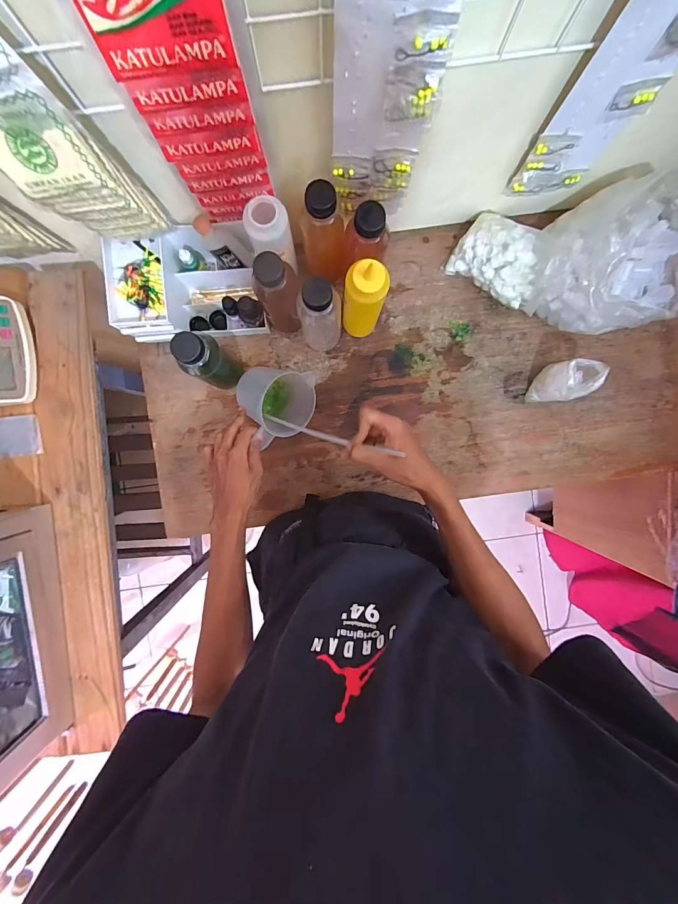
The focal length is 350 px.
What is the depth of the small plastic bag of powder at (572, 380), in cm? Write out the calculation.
Opposite edges: (527, 390), (609, 373)
True span ≈ 14.2 cm
Span in pixels = √((609 - 527)² + (390 - 373)²) = 84 px
Depth = focal length · true span / span in pixels = 350 · 14.2 / 84 = 59.2 cm
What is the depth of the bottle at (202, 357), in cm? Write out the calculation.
Opposite edges: (170, 341), (241, 376)
True span ≈ 12.3 cm
Span in pixels = √((241 - 170)² + (376 - 341)²) = 79 px
Depth = focal length · true span / span in pixels = 350 · 12.3 / 79 = 54.5 cm
